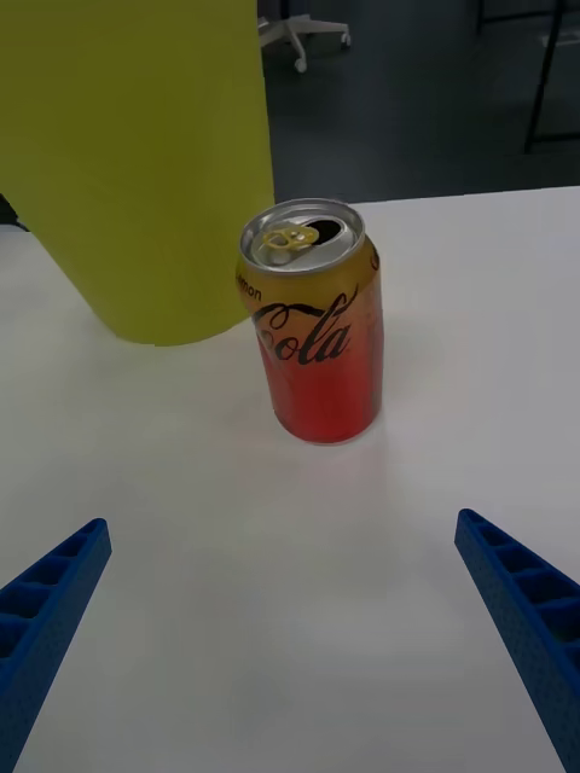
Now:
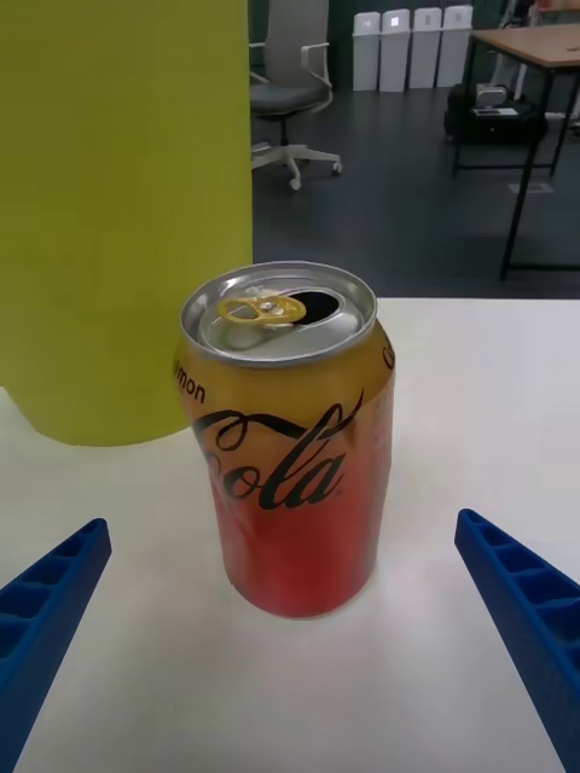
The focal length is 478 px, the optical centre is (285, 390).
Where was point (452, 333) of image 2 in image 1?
[446, 229]
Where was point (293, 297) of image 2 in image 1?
[309, 226]
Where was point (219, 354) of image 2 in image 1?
[267, 269]
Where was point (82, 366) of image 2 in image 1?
[153, 284]
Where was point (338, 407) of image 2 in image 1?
[343, 295]
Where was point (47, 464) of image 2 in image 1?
[133, 362]
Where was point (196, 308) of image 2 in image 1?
[246, 239]
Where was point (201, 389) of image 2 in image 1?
[258, 292]
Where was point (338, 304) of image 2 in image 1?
[340, 227]
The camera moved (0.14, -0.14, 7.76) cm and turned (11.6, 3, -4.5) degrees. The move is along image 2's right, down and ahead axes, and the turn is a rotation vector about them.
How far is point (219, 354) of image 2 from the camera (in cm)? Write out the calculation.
Match in image 1: (267, 269)
Lens distortion: small
With the camera's turn undone = (267, 269) rotated by (-11.6, -3, 4.5) degrees = (248, 366)
Shift in x = 248 - 219 = 29 px
Pixels from centre = 248 - 285 = -37 px
Depth = (focal length · move right - pixels from centre · move ahead) / shift = (478 · 0.14 - (-37) · 7.76) / 29 = (66.92 - (-287.12)) / 29 = 354.04 / 29 = 12.2 cm
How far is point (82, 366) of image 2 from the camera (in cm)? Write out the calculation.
Match in image 1: (153, 284)
Lens distortion: small
With the camera's turn undone = (153, 284) rotated by (-11.6, -3, 4.5) degrees = (134, 371)
Shift in x = 134 - 82 = 52 px
Pixels from centre = 134 - 285 = -151 px
Depth = (focal length · move right - pixels from centre · move ahead) / shift = (478 · 0.14 - (-151) · 7.76) / 52 = (66.92 - (-1171.76)) / 52 = 1238.68 / 52 = 23.8 cm
